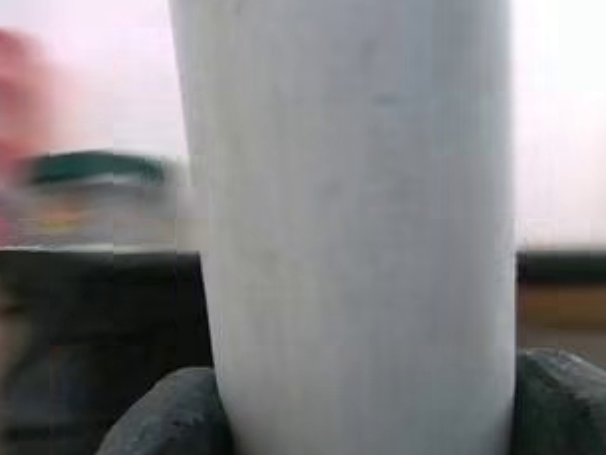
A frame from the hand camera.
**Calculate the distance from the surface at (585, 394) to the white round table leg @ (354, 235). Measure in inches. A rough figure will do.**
Around 1 inch.

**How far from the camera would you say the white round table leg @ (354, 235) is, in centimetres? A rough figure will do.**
Around 8 centimetres.

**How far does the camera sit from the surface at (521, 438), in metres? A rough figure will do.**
Around 0.08 metres.

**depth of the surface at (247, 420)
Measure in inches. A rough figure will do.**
Around 3 inches.

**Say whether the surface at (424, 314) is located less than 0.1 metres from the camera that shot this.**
Yes.

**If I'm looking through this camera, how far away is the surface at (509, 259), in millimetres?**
Around 84 millimetres.

